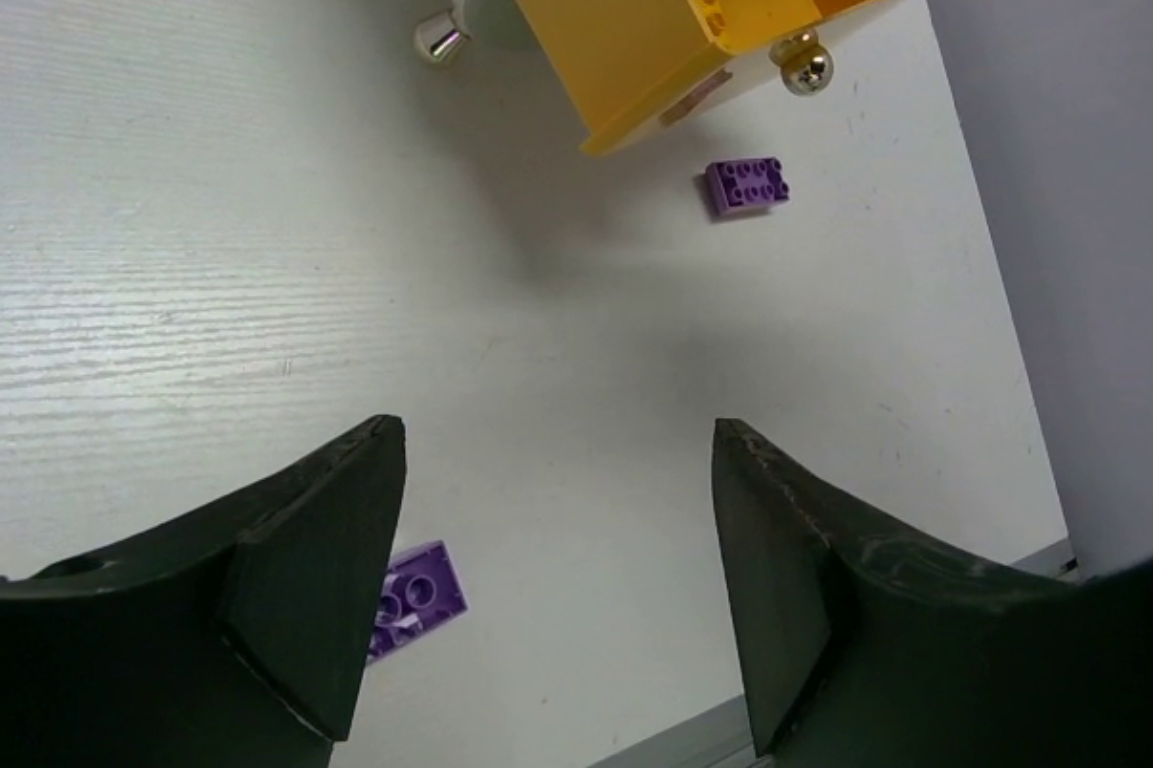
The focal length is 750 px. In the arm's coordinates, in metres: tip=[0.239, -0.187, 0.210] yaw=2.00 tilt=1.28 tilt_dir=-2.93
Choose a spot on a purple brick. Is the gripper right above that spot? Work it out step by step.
Purple brick: pixel (417, 593)
Where the gripper would land: (281, 514)
Error right in the picture ≈ 0.052 m
Error up in the picture ≈ -0.030 m
Picture right, in the arm's axes = (cos(yaw), sin(yaw)) = (cos(2.00), sin(2.00)) = (-0.416, 0.909)
Picture up, in the arm's axes = (-sin(yaw), cos(yaw)) = (-0.909, -0.416)
Move = error right × picture right + error up × picture up = 0.052 × (-0.416, 0.909) + (-0.030) × (-0.909, -0.416) = (0.006, 0.060) m
New position = tip + move = (0.239, -0.187) + (0.006, 0.060) = (0.245, -0.127) m
Distance to move = √(0.006² + 0.060²) = 0.060 m
Lined up (within 0.02 m)? 0.060 ≥ 0.02, so no
